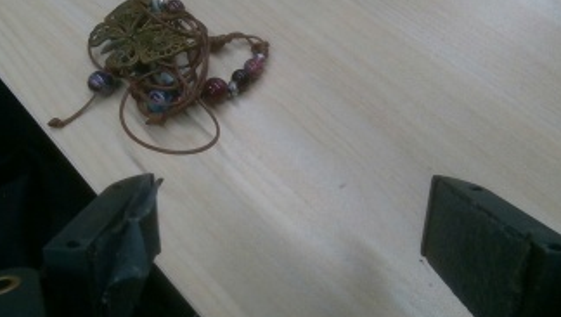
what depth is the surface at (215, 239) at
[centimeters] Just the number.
13.1
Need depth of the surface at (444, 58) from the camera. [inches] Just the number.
6.5
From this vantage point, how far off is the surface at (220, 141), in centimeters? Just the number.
14.6
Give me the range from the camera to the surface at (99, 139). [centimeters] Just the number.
14.4
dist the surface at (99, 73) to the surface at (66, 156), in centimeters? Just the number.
3.6
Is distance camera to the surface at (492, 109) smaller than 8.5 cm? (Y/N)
N
